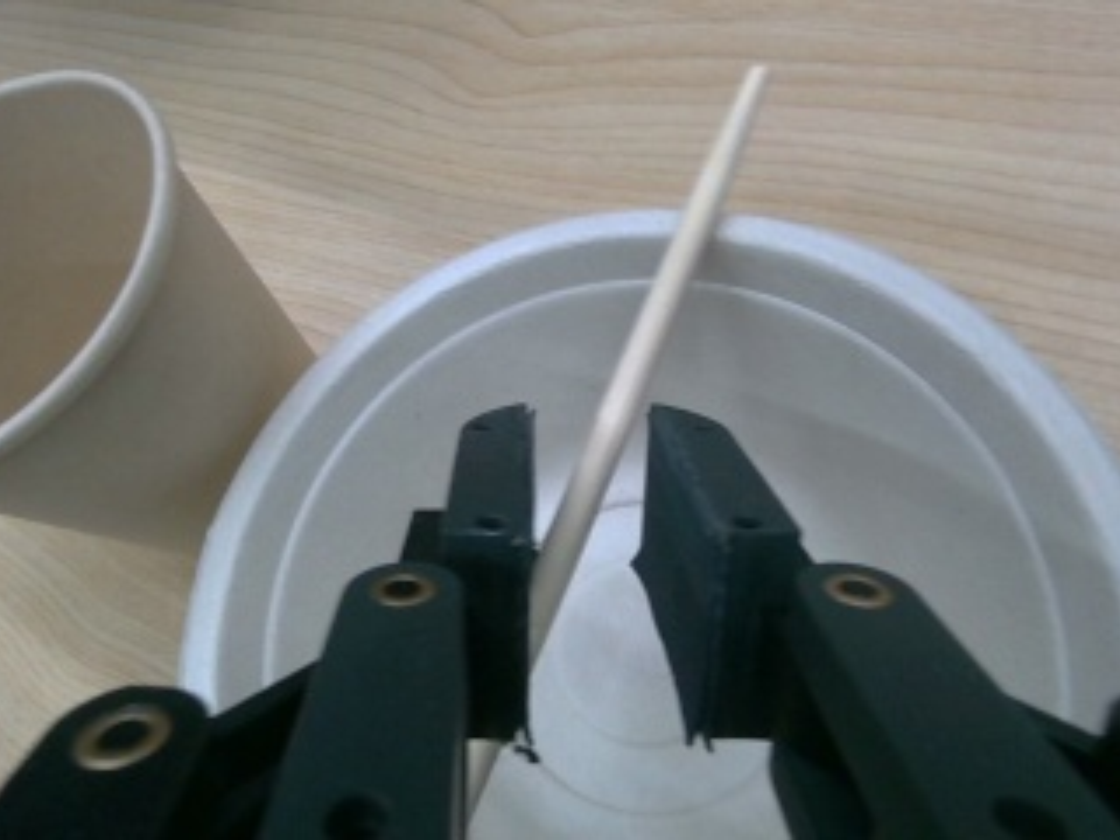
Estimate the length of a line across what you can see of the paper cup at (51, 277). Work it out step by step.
Real size ~ 7.2 cm
Edge pixels: (14, 517), (84, 75)
Apparent size = sqrt((84 - 14)**2 + (517 - 75)**2) = 448 px
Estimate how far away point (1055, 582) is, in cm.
10.4
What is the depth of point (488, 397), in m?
0.143
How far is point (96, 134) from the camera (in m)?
0.132
